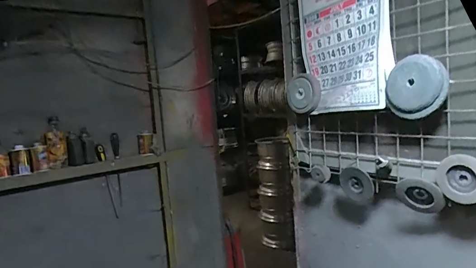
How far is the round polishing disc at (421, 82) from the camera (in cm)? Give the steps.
Endpoints: (416, 54), (416, 119)
Physical span ~ 13.6 cm
Span in pixels = 119 - 54 = 65 px
Focal length ~ 350 px
Depth = focal length * physical span / span in pixels = 350 * 13.6 / 65 = 73.2 cm
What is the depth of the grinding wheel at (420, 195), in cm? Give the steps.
Endpoints: (395, 187), (445, 203)
Physical span ~ 11.9 cm
Span in pixels = sqrt((445 - 395)**2 + (203 - 187)**2) = 52 px
Depth = focal length * physical span / span in pixels = 350 * 11.9 / 52 = 80.1 cm
